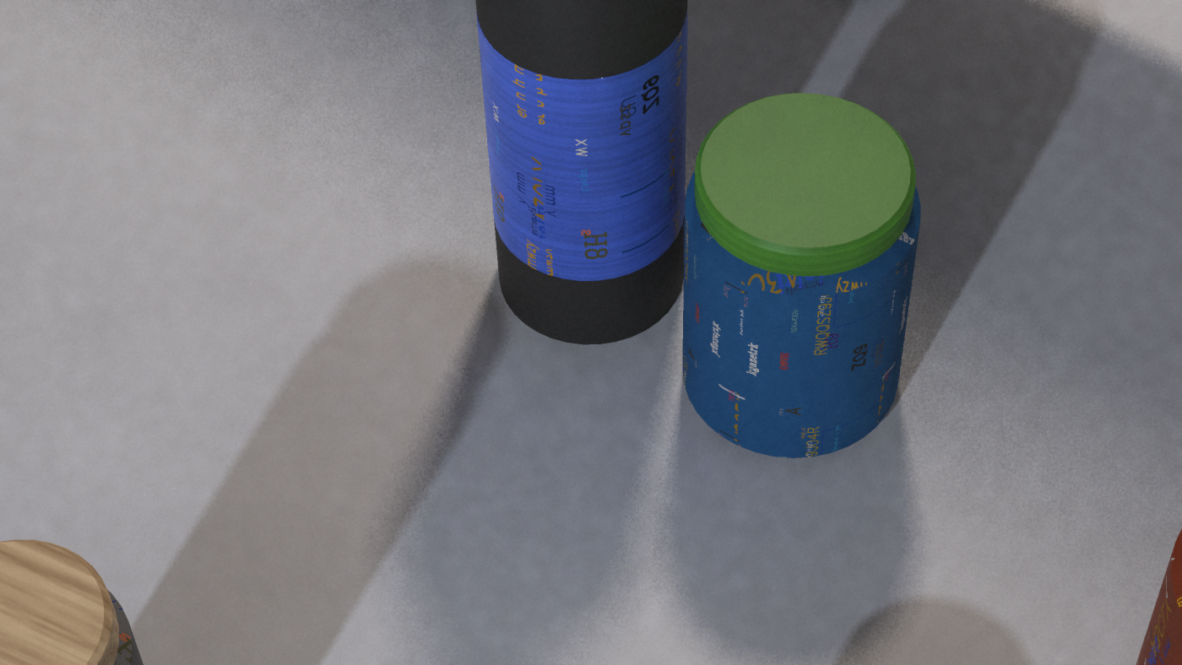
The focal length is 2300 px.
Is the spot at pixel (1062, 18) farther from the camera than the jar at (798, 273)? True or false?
True.
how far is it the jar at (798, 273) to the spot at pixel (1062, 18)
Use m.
0.298m.
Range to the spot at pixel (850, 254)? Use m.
0.791m.
